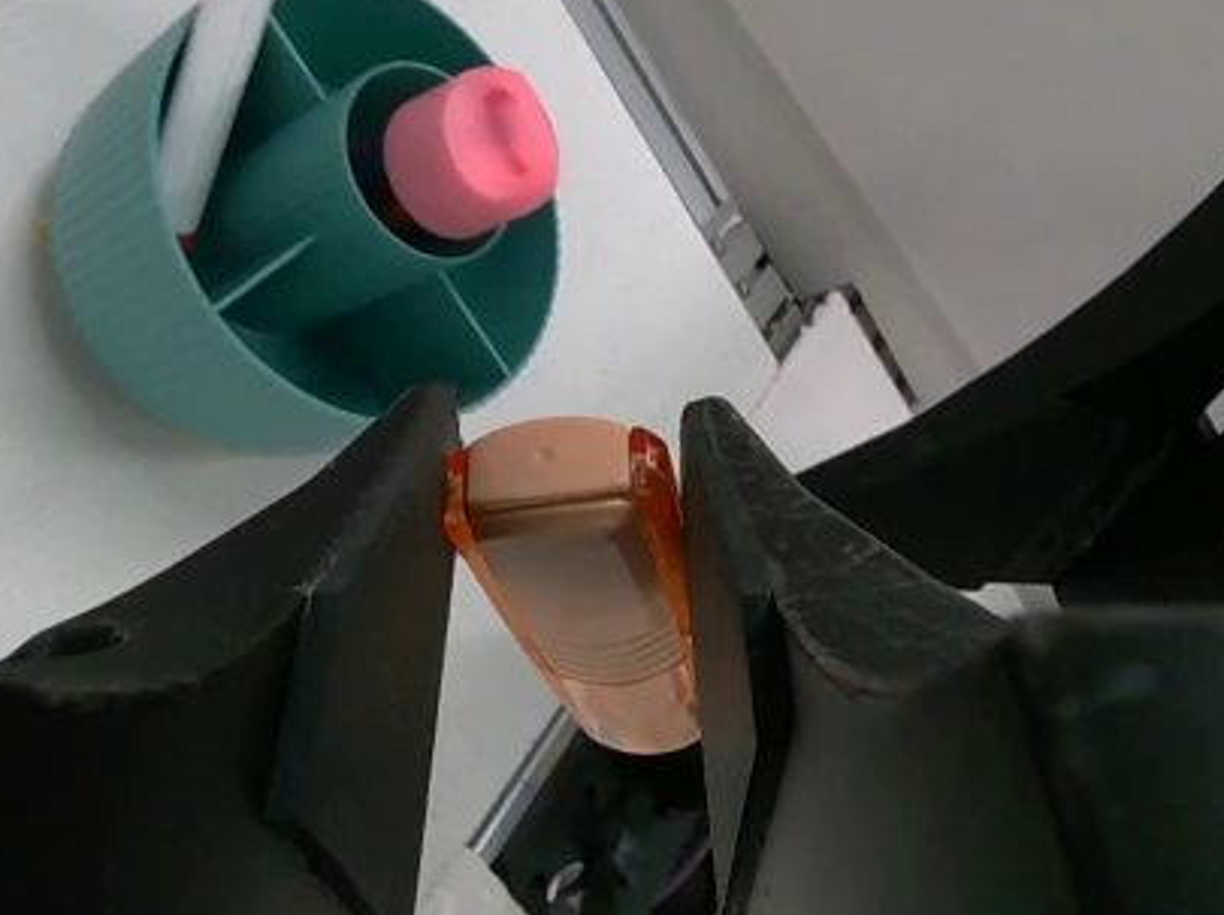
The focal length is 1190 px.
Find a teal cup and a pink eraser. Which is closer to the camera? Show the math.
Teal cup: pixel (300, 327), depth ≈ 39.4 cm
Pink eraser: pixel (469, 149), depth ≈ 31.5 cm
Comparison: 31.5 < 39.4
Answer: pink eraser
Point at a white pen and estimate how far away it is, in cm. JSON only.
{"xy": [228, 28], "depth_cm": 32.7}
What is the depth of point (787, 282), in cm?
72.5
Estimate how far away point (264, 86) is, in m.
0.36
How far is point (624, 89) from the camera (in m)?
0.64
